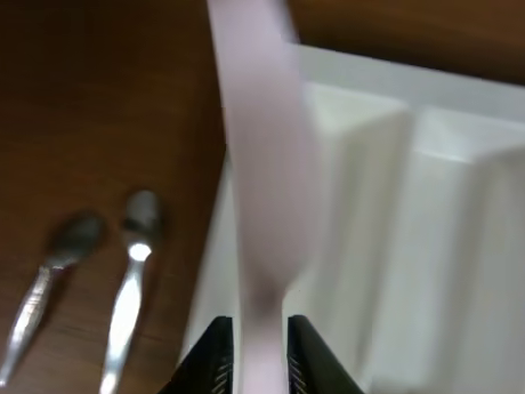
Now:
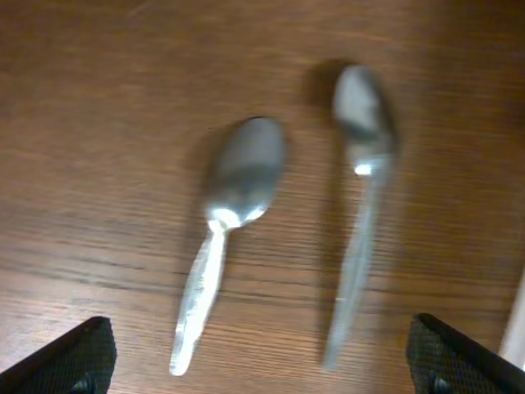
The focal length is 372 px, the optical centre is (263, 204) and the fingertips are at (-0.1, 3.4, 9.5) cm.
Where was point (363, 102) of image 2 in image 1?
[147, 212]
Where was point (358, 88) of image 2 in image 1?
[145, 204]
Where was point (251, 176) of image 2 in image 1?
[78, 244]
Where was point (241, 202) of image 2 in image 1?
[67, 256]
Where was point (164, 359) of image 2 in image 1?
out of view
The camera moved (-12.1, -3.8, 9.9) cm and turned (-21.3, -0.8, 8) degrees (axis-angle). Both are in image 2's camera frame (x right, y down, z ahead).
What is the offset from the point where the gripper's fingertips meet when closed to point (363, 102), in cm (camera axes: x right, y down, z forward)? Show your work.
Match in image 1: (147, 212)
Lens distortion: small
Without the rotation = (147, 212) rotated by (21.3, 0.8, -8) degrees = (139, 86)
Disparity in x = 139 - 363 = -224 px
Pixels from centre = 139 - 263 = -124 px
Depth = (focal length * move right - pixels from centre * move ahead) / disparity = (372 * (-12.1) - (-124) * 9.9) / (-224) = (-4501.2 - (-1227.6)) / (-224) = -3273.6 / (-224) = 14.6 cm
Right of the camera = (x - centre x) * depth / focal length = (363 - 263) * 14.6 / 372 = 3.9 cm
Down from the camera = (y - centre y) * depth / focal length = (102 - 204) * 14.6 / 372 = -4.0 cm
Offset = (right, down, depth) - fingertips = (3.9, -4.0, 14.6) - (-0.1, 3.4, 9.5) = (4.0, -7.4, 5.1) cm
Between the fingers? no
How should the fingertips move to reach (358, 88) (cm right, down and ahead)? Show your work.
Match in image 1: (145, 204)
Lens distortion: small
Without the rotation = (145, 204) rotated by (21.3, 0.8, -8) degrees = (134, 78)
Disparity in x = 134 - 358 = -224 px
Pixels from centre = 134 - 263 = -129 px
Depth = (focal length * move right - pixels from centre * move ahead) / disparity = (372 * (-12.1) - (-129) * 9.9) / (-224) = (-4501.2 - (-1277.1)) / (-224) = -3224.1 / (-224) = 14.4 cm
Right of the camera = (x - centre x) * depth / focal length = (358 - 263) * 14.4 / 372 = 3.7 cm
Down from the camera = (y - centre y) * depth / focal length = (88 - 204) * 14.4 / 372 = -4.5 cm
Offset = (right, down, depth) - fingertips = (3.7, -4.5, 14.4) - (-0.1, 3.4, 9.5) = (3.8, -7.9, 4.9) cm
Between the fingers? no
